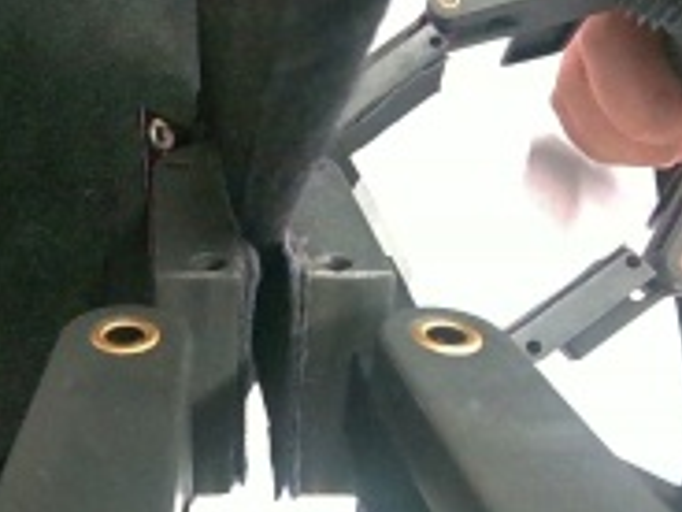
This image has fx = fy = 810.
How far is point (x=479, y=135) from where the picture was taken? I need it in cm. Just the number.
28
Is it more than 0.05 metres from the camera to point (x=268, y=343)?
yes
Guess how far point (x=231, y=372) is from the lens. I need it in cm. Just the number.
9
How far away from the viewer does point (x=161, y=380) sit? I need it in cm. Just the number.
7
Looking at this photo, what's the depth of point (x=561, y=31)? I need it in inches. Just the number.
9
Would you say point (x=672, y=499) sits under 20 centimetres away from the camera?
yes
